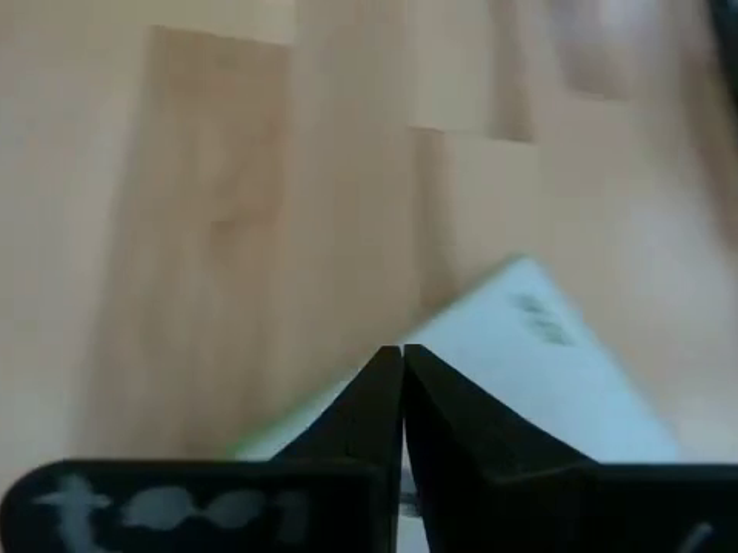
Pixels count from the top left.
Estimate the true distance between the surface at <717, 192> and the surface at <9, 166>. roughly 24.7 centimetres
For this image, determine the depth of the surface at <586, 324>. Roughly 16.4 centimetres.
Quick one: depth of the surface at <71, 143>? Roughly 14.7 centimetres.
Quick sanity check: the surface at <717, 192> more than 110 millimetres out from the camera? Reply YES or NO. YES
